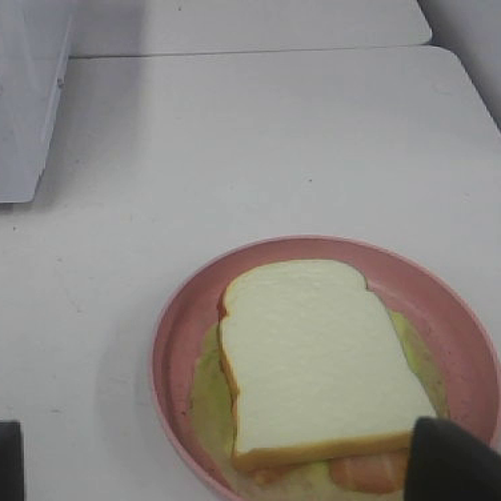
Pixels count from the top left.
end effector approach offset of the small white-bread sandwich seen at [321, 361]: 23.3 centimeters.
end effector to the round pink plate seen at [463, 340] axial: 28.2 centimeters.
lateral correction for the small white-bread sandwich seen at [321, 361]: Right.
lateral correction for the round pink plate seen at [463, 340]: Right by 16.4 centimeters.
